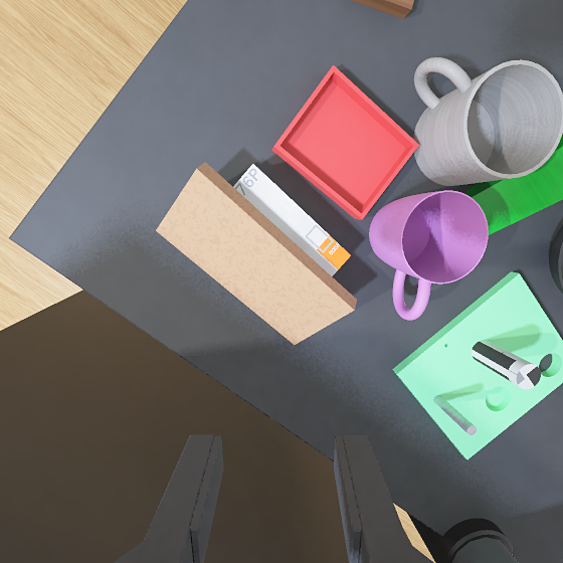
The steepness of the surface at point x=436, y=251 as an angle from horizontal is 85°.
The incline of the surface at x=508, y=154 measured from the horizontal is 90°.
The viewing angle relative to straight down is 13°.
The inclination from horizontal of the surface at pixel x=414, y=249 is 1°.
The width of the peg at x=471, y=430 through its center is 10 mm.
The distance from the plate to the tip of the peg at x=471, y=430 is 57 mm.
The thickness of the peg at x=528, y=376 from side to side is 24 mm.
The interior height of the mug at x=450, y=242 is 78 mm.
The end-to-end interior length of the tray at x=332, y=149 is 96 mm.
